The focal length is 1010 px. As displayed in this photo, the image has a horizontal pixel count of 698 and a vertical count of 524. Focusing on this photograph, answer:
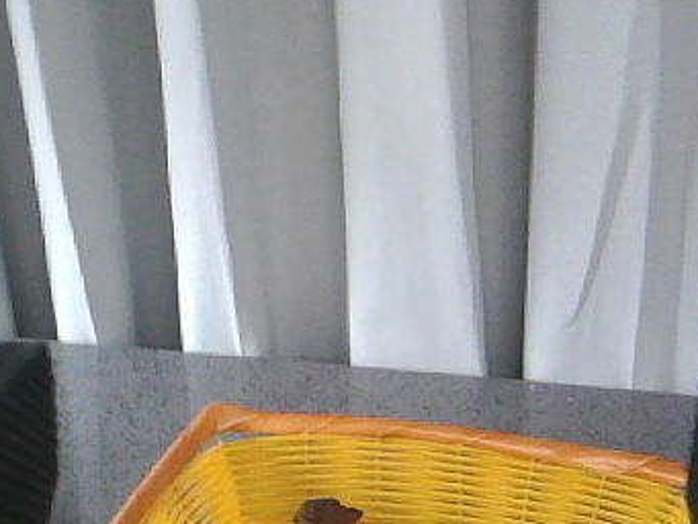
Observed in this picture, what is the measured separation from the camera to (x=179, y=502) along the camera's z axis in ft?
1.813

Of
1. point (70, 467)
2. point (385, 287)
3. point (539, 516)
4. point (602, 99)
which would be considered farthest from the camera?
point (385, 287)

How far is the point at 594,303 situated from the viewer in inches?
27.38

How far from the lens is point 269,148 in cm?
71.6

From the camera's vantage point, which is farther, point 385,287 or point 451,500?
point 385,287

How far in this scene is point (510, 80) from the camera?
0.653m

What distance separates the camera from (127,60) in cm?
70.7

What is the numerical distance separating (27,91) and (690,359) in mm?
500

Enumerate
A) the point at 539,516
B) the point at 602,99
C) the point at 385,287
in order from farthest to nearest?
the point at 385,287, the point at 602,99, the point at 539,516

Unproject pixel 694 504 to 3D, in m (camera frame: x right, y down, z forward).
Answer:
(0.040, 0.028, 0.119)

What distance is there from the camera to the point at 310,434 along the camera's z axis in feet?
1.913

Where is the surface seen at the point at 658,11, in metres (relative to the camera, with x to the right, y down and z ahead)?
(0.183, -0.148, 0.584)

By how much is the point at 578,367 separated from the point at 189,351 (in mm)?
296

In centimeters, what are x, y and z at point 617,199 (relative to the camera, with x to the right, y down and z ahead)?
(17.5, -4.1, 65.2)

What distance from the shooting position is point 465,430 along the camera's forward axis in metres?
0.579

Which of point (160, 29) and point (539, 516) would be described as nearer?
point (539, 516)

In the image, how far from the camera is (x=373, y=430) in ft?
1.907

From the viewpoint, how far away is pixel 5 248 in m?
0.812

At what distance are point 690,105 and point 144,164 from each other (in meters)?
0.387

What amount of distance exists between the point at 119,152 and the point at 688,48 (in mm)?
409

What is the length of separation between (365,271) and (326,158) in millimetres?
90

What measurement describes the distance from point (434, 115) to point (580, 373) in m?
0.218
